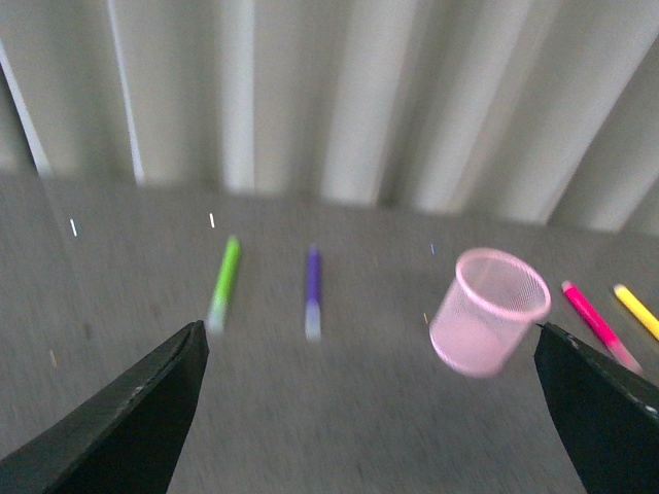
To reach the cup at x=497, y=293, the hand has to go right.
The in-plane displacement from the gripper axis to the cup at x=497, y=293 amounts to 17cm to the right and 19cm down.
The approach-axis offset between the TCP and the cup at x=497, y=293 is 28cm.
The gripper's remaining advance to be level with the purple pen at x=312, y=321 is 27cm.
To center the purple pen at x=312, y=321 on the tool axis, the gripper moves 3cm to the left and 22cm down.
